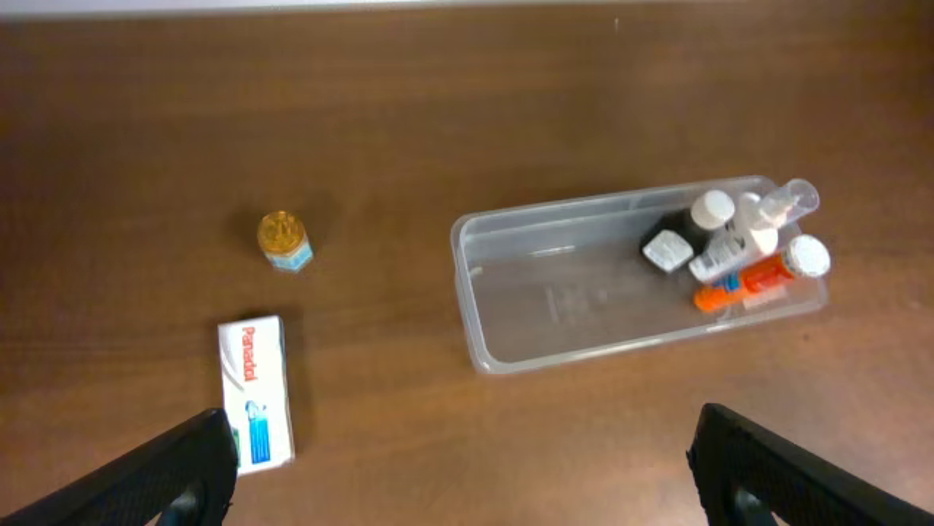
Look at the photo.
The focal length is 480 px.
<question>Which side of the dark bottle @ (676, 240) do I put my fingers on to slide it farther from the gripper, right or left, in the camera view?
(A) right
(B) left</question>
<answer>(B) left</answer>
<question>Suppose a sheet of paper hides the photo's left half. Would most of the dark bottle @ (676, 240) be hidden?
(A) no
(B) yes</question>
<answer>(A) no</answer>
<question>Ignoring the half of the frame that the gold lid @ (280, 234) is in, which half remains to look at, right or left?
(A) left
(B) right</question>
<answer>(B) right</answer>
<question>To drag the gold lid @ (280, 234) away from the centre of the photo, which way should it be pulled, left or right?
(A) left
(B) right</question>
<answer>(A) left</answer>
